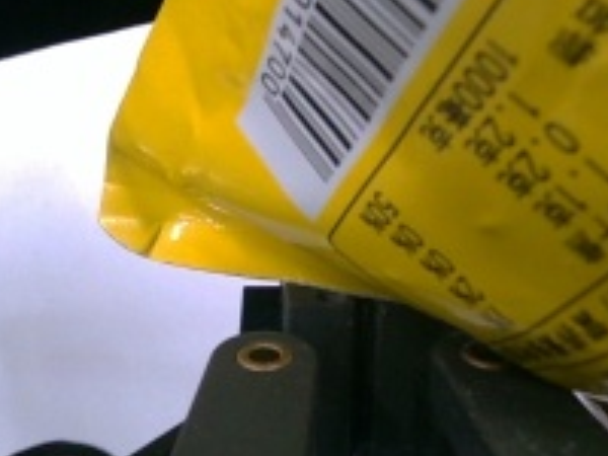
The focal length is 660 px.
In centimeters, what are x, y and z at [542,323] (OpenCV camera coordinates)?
(2.3, 0.9, 6.5)

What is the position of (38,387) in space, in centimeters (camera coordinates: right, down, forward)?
(-9.1, 5.5, 22.3)

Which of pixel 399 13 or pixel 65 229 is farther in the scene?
pixel 65 229

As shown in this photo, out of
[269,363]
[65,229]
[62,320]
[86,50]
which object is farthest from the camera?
[86,50]

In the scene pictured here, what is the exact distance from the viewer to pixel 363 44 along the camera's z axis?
0.203 feet

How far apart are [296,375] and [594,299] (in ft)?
0.112

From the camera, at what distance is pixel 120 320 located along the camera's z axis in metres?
0.241

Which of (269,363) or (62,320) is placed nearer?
(269,363)

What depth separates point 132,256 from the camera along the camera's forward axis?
0.261 meters

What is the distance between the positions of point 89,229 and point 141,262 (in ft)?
0.100

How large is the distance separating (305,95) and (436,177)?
0.64 inches

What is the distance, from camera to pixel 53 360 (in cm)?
23.0

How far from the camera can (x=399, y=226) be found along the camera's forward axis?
0.244 ft

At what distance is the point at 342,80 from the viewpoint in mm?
66

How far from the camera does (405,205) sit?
0.228 feet

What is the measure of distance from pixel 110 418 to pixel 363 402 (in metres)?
0.153

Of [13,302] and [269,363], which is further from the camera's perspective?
[13,302]

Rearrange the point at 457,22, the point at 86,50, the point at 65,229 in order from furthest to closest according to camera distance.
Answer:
the point at 86,50 > the point at 65,229 > the point at 457,22

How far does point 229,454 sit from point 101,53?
33.1 cm

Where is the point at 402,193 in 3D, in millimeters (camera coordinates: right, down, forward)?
(10, -4, 67)

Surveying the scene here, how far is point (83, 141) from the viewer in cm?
30.7

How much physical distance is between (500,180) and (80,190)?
244mm

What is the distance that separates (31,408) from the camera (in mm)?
219
